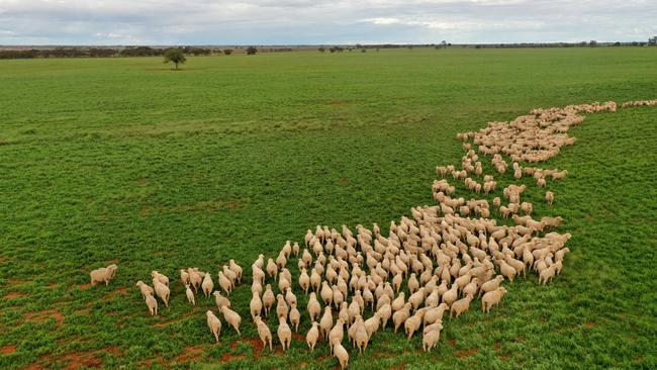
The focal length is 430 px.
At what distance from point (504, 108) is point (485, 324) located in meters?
38.8

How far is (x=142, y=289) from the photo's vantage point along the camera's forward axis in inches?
576

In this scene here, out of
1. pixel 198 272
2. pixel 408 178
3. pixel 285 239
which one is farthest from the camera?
pixel 408 178

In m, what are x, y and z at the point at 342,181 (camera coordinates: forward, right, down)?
(26.69, 0.85, -0.22)

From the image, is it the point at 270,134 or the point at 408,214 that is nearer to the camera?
the point at 408,214

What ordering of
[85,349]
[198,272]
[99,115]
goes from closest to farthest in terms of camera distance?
[85,349], [198,272], [99,115]

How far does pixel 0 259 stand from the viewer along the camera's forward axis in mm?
17781

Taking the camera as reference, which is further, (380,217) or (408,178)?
(408,178)

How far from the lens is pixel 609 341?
1211cm

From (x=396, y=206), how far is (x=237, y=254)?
8923mm

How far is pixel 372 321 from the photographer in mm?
12531

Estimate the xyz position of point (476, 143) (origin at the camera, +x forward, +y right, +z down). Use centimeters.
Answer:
(3212, 1114, -315)

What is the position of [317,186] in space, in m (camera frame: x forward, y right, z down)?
(25.91, -0.64, 0.09)

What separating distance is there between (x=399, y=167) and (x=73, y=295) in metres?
20.0

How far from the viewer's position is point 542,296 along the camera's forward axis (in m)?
14.2

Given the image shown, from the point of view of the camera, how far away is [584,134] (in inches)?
1300

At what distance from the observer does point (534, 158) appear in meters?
27.3

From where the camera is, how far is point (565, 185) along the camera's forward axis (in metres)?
23.8

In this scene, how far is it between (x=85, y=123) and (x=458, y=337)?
139ft

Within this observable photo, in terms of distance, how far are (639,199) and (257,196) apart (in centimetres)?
1992

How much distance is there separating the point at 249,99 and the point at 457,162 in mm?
35624

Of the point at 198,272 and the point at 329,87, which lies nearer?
the point at 198,272

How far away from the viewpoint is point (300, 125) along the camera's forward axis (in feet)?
135
